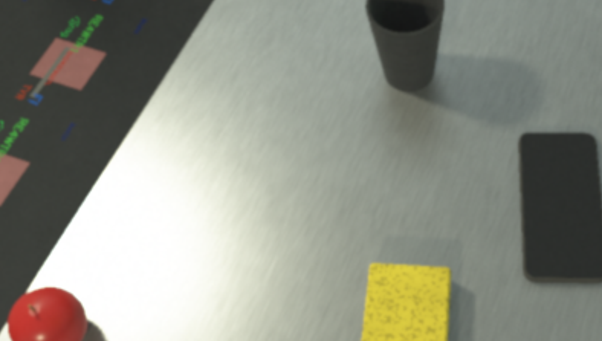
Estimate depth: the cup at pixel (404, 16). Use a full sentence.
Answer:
Seen from the camera, the cup at pixel (404, 16) lies at a depth of 34.1 in.
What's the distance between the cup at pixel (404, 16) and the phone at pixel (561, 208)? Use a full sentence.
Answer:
The real-world distance between the cup at pixel (404, 16) and the phone at pixel (561, 208) is approximately 9.7 in.
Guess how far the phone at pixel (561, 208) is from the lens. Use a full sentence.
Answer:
In this image, the depth of the phone at pixel (561, 208) is roughly 30.8 in.
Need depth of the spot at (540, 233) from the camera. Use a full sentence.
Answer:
The range from the camera to the spot at (540, 233) is 30.5 in.
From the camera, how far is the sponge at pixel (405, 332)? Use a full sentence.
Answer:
The sponge at pixel (405, 332) lies at roughly 28.6 in from the camera.
